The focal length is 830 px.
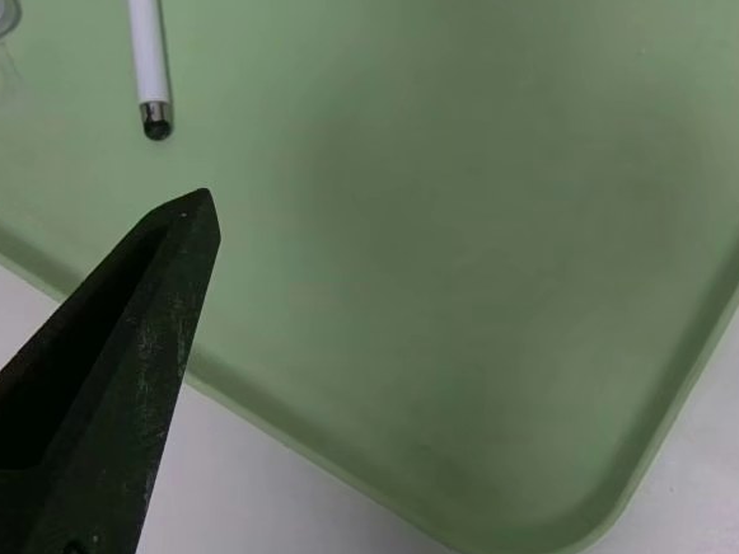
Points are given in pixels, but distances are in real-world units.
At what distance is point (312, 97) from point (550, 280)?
90mm

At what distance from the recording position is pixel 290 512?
24.5 cm

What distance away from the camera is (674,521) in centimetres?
22.2

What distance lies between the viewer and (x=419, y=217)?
24.2 cm

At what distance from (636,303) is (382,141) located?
0.088 metres

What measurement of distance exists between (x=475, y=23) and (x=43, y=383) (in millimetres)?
190

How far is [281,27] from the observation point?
0.839 feet

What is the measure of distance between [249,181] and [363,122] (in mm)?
38

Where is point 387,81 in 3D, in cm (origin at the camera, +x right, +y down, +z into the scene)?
(0.6, -5.9, 24.7)

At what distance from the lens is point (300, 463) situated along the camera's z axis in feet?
0.805

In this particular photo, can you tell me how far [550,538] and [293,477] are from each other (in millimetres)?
76

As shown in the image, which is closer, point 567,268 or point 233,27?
point 567,268

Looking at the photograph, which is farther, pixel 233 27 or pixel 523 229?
pixel 233 27

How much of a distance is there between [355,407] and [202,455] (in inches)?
1.91

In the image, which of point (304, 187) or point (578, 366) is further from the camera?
point (304, 187)

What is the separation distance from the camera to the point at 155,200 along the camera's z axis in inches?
10.22

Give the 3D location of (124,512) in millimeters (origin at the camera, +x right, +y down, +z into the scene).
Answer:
(-25, 25, 90)

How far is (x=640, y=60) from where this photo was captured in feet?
0.761

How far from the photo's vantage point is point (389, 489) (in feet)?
0.778

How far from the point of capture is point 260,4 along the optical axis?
258 millimetres

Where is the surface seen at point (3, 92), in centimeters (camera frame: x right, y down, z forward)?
(-11.5, -5.9, 27.3)
